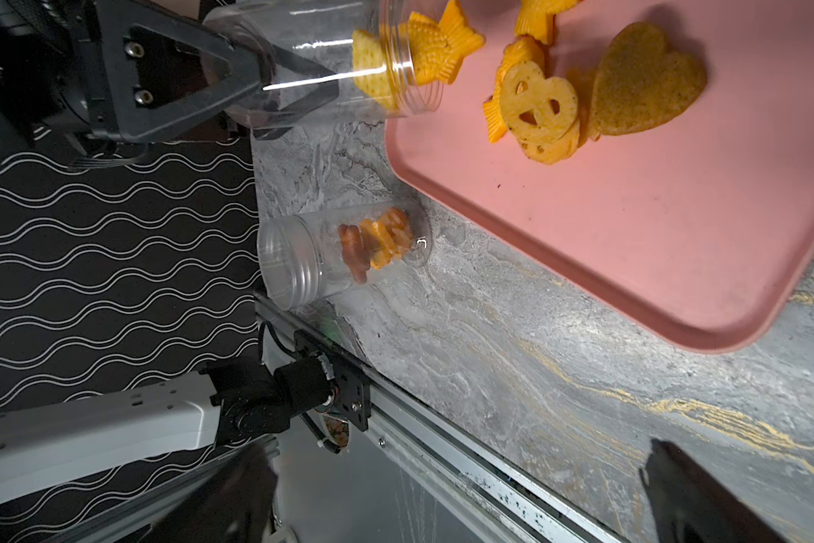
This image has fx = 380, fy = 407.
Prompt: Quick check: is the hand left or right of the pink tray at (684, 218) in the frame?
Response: left

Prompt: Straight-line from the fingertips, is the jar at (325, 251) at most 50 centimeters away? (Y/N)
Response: Y

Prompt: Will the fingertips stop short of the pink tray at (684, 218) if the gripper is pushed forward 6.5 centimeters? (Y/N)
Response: Y

